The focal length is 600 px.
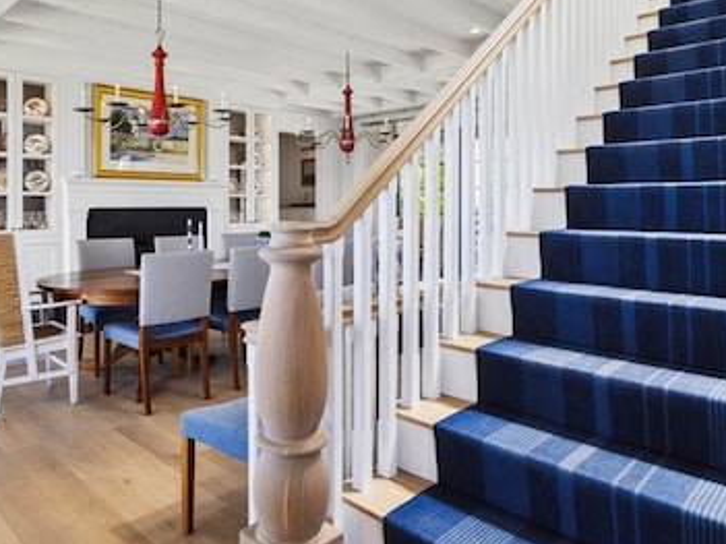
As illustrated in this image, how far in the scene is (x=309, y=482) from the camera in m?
1.37

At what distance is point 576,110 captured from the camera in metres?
2.63

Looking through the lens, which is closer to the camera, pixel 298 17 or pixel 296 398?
pixel 296 398

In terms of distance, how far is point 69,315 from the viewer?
331 centimetres

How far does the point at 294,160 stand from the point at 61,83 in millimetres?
4464

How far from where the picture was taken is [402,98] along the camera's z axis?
768 cm

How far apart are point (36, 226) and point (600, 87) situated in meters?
5.05

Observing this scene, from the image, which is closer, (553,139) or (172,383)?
(553,139)

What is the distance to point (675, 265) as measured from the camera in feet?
6.12

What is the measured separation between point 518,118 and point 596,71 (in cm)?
86

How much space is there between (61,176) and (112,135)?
676mm

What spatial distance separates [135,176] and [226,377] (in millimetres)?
3038

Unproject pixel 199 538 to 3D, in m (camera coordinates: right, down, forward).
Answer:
(-0.57, 0.90, 2.10)

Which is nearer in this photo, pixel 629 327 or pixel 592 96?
pixel 629 327

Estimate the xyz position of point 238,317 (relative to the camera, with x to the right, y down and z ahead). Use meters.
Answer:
(-0.82, 0.28, 3.87)

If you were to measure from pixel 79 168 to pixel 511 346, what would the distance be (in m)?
5.14

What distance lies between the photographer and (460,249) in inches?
77.5

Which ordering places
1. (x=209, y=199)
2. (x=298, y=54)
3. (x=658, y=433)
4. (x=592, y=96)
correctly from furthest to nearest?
(x=209, y=199)
(x=298, y=54)
(x=592, y=96)
(x=658, y=433)

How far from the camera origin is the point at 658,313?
171 centimetres

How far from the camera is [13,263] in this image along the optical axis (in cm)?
304

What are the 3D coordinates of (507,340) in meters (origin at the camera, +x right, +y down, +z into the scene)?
(0.44, 0.20, 1.95)

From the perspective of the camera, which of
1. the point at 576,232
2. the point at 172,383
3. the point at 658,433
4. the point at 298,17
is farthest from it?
the point at 298,17

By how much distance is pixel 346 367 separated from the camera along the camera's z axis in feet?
5.29
